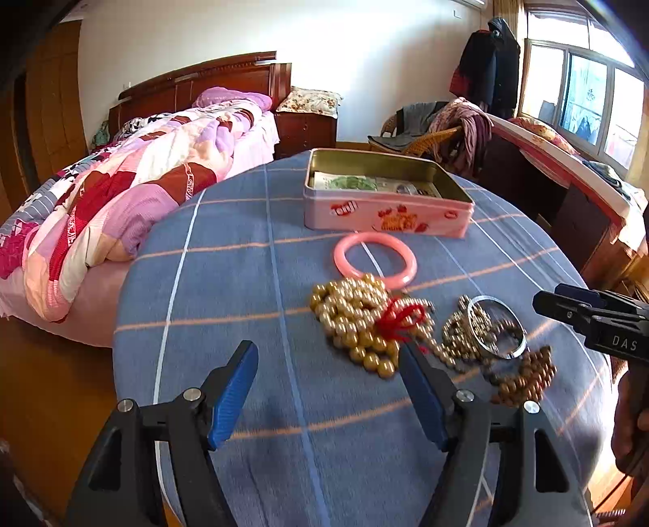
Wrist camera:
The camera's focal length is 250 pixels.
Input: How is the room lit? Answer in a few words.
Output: Bright daylight from the window
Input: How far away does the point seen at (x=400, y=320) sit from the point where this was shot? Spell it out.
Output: fifteen centimetres
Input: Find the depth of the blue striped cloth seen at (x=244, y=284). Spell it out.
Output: twenty centimetres
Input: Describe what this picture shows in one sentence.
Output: Black gripper jaws with blue pads reach toward a blue cloth-covered table holding beaded jewellery, bangles and an open pink box, in a bedroom with an unmade bed.
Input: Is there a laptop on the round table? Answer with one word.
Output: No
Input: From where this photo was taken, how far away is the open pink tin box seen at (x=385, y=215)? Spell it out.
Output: twenty-five centimetres
